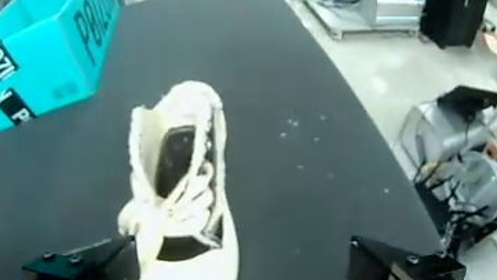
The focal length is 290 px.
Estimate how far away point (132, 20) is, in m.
0.620
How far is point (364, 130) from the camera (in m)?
0.346
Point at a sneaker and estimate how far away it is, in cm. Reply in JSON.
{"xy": [181, 202], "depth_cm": 21.2}
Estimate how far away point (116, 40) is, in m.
0.559
